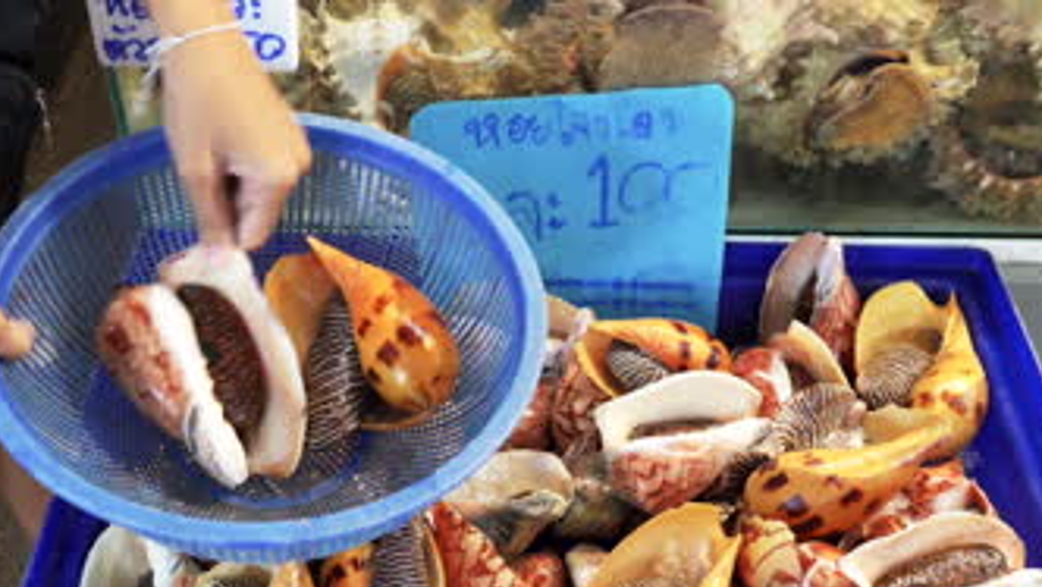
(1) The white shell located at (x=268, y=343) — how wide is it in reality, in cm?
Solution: 6.9 cm wide.
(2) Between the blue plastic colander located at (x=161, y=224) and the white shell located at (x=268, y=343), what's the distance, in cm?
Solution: The distance is about 12.0 cm.
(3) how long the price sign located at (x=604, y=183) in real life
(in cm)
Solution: About 20.0 cm.
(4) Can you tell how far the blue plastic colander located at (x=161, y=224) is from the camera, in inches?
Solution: 43.4 in, roughly.
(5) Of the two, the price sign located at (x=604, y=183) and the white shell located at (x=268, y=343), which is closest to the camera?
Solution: It's the white shell.
